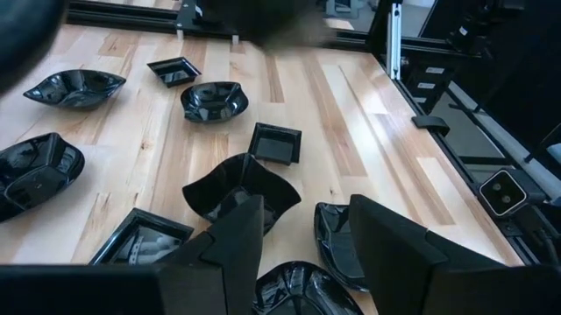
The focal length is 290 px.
Q1. What's the forward offset of the angular black plate at pixel (41, 162) from the fingertips along the tool axis?
(a) 0.320 m
(b) 0.157 m
A1. b

Q2. Find the depth of the square plate at pixel (176, 71).
(a) 1.452 m
(b) 0.803 m
(c) 0.246 m
(d) 0.444 m
A2. d

Q3. What left/right and up/down correction puts the square plate at pixel (176, 71) dead ahead of the jaws?
(a) left: 0.177 m / down: 0.035 m
(b) left: 0.177 m / up: 0.035 m
(c) right: 0.177 m / up: 0.035 m
(d) right: 0.177 m / down: 0.035 m
A3. b

